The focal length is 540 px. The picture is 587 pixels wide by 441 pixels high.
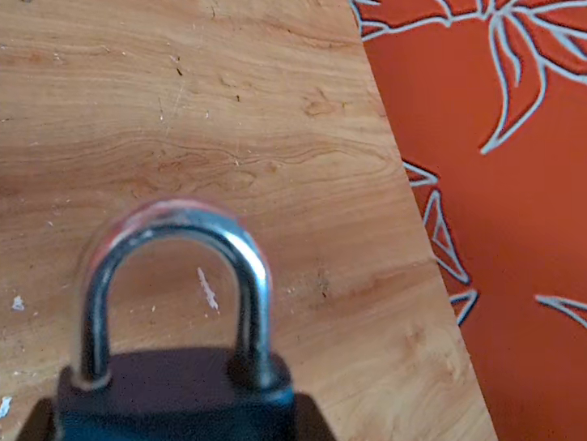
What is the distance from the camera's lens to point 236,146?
1.452 ft

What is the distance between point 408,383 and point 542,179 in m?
0.289

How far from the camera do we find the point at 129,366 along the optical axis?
0.298ft

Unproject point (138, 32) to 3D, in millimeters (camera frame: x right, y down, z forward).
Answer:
(-115, -131, 380)

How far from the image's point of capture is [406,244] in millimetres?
643

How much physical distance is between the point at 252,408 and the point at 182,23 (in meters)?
0.387

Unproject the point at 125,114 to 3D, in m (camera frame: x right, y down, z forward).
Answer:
(-0.114, -0.067, 0.352)

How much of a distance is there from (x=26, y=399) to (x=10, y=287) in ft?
0.165

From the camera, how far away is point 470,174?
29.21 inches

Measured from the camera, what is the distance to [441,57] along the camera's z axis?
0.739 m

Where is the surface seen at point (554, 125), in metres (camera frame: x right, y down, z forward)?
(0.282, -0.108, 0.687)

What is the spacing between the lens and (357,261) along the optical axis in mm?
552

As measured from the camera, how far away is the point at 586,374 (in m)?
0.709

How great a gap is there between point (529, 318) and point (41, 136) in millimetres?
610

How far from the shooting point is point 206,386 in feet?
0.293

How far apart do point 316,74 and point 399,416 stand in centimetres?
30.7

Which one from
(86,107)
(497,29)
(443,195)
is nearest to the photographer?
(86,107)

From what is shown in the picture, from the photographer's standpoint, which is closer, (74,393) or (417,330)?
(74,393)

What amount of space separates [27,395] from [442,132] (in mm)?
612

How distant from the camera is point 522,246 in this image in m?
0.722

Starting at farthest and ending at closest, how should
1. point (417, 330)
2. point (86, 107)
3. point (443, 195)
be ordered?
point (443, 195) → point (417, 330) → point (86, 107)

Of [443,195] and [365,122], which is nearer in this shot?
[365,122]

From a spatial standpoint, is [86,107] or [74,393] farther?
[86,107]
